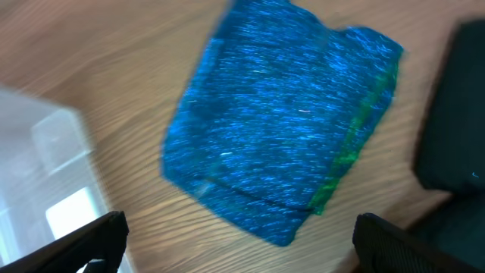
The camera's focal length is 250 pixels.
[request] Would you say the black cloth at [450, 155] is less than 40 centimetres from the gripper's fingertips?
[reply] yep
